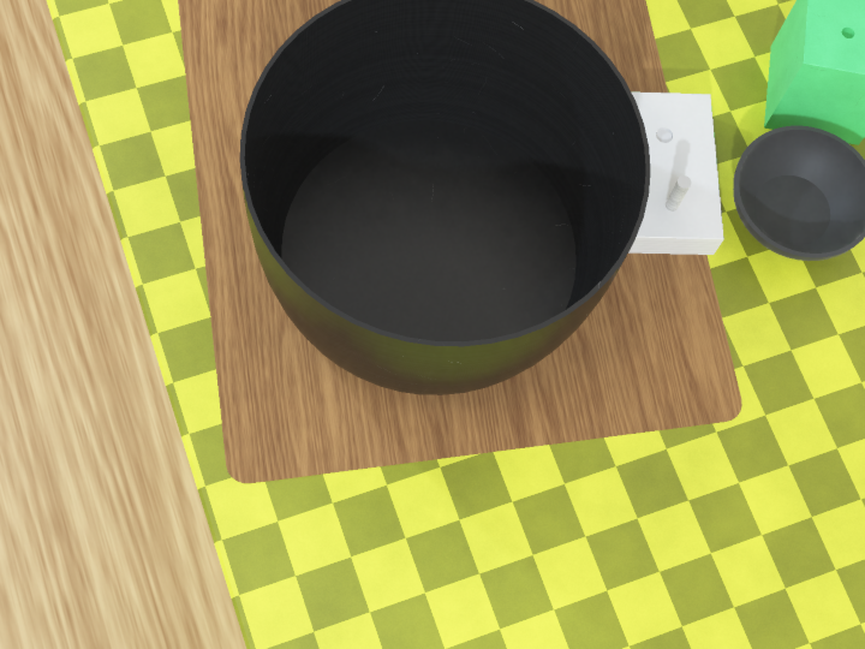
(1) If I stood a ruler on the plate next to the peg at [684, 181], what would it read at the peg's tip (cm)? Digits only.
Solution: 3.1
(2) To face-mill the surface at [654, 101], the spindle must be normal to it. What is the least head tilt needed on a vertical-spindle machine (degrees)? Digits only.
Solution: 0
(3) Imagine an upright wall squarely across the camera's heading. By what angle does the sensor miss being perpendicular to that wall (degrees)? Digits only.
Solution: 21
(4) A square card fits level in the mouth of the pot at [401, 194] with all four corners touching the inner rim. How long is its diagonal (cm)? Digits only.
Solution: 20.9
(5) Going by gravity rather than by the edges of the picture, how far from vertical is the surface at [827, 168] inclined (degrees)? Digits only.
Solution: 42
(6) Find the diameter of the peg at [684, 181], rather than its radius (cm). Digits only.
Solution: 0.8
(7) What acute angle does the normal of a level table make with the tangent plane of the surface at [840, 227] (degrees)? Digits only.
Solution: 46
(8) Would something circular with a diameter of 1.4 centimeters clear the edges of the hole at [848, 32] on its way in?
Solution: Nope.
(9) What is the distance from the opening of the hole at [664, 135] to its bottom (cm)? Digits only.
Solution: 0.3
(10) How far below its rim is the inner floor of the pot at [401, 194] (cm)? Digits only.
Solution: 12.6
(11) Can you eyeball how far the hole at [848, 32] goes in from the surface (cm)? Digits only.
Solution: 0.5
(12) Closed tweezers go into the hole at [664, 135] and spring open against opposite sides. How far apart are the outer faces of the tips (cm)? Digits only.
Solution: 1.1
